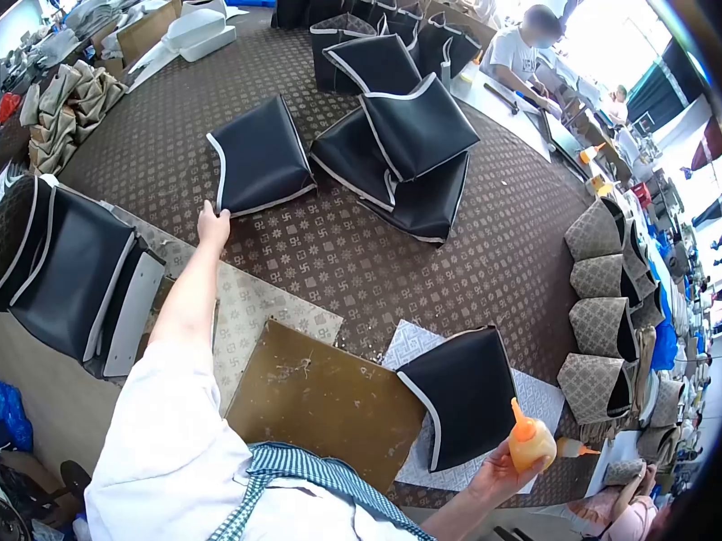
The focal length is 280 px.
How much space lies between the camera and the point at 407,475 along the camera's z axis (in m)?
0.508

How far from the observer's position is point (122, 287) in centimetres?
39.5

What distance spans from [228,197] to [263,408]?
476mm

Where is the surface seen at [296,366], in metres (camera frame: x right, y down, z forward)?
(-0.128, 0.196, 0.528)

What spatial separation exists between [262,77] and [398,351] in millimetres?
981

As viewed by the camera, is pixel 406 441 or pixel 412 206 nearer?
pixel 406 441

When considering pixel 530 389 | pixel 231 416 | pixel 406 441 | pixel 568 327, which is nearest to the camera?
pixel 231 416

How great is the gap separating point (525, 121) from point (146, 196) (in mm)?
1524

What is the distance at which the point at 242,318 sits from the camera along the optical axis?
1.766 feet

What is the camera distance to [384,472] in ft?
1.613

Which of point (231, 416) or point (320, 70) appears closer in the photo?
point (231, 416)

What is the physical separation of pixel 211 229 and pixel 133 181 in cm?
42.5

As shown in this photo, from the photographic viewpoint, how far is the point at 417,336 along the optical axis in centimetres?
61.4

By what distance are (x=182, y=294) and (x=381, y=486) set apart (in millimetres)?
569

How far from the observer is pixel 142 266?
42.7cm

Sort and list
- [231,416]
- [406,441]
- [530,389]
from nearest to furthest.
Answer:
[231,416], [406,441], [530,389]

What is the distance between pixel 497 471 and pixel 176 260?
0.753 m

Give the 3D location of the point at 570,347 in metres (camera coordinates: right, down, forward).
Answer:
(0.726, 0.255, 0.713)

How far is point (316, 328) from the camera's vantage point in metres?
0.569

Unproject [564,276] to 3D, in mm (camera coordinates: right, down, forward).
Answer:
(733, 22, 791)

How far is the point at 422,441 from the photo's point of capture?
54.1 centimetres

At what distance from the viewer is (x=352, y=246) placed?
2.110 ft

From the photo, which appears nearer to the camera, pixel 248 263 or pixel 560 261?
pixel 248 263
